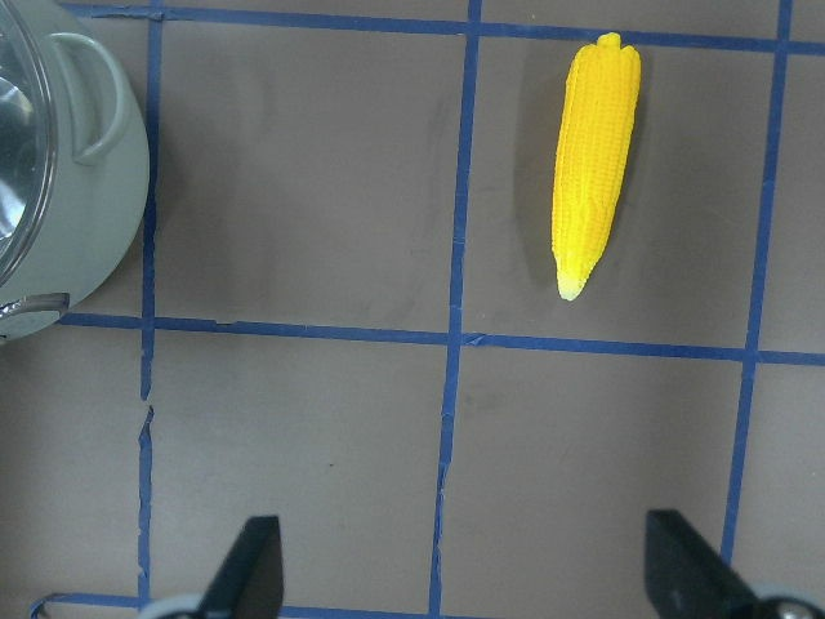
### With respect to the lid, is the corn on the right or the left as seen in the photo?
right

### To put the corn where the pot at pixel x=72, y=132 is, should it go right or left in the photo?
left

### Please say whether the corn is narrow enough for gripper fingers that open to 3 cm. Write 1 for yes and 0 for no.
0

